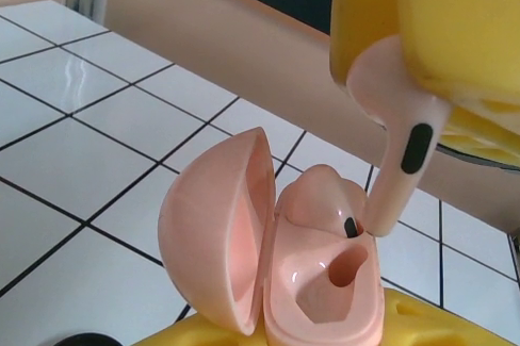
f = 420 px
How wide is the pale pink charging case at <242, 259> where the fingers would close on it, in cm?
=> ~4.5 cm
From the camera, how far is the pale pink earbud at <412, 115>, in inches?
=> ~2.2 in
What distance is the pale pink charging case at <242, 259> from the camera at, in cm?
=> ~7.1 cm
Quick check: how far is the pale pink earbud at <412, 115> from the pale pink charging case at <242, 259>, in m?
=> ~0.037 m
